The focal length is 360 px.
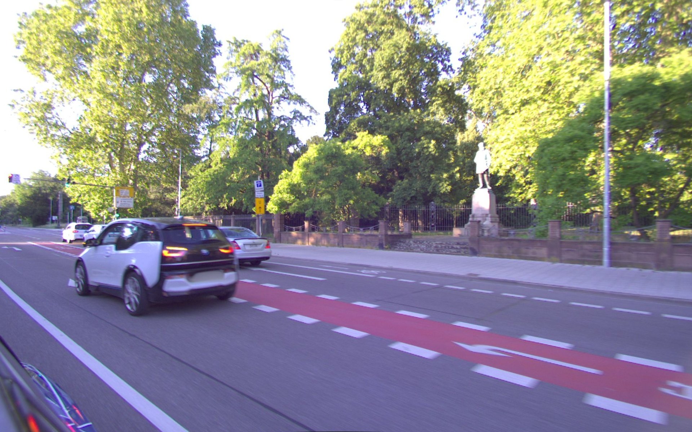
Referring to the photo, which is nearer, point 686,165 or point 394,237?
point 686,165

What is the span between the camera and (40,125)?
33.5 metres

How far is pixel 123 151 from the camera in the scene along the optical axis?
4163 cm

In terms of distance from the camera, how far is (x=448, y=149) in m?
32.7

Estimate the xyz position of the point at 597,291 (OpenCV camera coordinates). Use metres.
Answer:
(5.87, 1.70, 8.21)

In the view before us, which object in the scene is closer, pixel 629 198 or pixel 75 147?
pixel 629 198

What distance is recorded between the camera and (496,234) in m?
16.6

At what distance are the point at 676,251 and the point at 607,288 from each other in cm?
459

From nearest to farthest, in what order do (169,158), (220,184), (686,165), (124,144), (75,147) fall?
(686,165), (220,184), (75,147), (124,144), (169,158)

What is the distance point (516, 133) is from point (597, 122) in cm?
1144

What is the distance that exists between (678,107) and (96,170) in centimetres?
5466

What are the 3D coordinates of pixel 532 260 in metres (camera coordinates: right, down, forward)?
(7.21, 1.65, 13.48)

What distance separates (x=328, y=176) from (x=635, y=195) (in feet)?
47.0

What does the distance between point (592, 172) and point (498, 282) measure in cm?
564

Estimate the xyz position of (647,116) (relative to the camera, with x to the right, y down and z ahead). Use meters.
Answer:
(9.17, -2.84, 10.73)

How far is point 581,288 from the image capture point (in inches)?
333

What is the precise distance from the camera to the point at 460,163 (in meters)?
31.8

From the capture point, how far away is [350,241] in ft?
65.5

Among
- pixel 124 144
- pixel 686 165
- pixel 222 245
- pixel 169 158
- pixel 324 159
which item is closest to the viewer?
pixel 222 245

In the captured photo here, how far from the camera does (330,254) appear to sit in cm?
1699

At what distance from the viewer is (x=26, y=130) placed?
36.6 m

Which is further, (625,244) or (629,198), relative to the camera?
(629,198)

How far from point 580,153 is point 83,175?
169 feet
